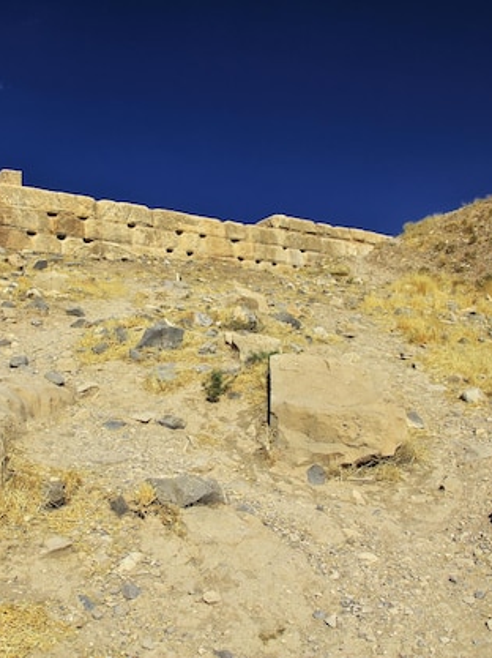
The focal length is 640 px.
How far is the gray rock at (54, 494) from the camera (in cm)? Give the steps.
Endpoints: (55, 479), (55, 509)
Actual size ~ 16.1 cm
Apparent size = 509 - 479 = 30 px
Distance = focal length * actual size / apparent size = 640 * 16.1 / 30 = 343.5 cm
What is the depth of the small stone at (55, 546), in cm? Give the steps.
Endpoints: (42, 547), (72, 540)
Actual size ~ 15.1 cm
Apparent size = sqrt((72 - 42)**2 + (547 - 540)**2) = 31 px
Distance = focal length * actual size / apparent size = 640 * 15.1 / 31 = 311.7 cm
